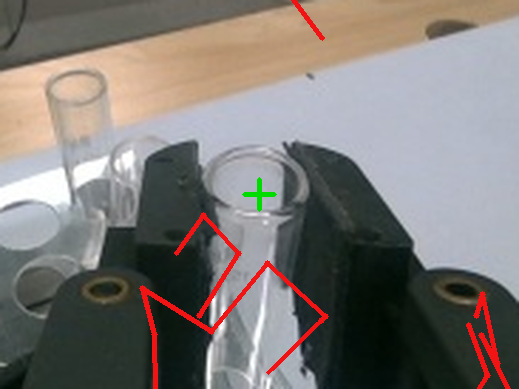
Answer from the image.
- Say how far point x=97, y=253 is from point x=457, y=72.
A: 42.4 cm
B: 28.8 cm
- B
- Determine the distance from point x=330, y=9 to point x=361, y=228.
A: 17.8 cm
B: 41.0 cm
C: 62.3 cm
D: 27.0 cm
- B
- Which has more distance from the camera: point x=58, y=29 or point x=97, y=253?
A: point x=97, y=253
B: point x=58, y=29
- B
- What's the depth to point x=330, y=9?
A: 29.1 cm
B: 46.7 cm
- B
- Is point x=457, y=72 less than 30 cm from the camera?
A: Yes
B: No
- B
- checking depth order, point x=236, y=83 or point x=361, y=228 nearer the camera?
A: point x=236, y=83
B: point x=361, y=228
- B
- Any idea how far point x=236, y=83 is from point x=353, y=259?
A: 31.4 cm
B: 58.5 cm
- A
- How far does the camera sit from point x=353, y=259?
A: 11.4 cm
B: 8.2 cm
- B
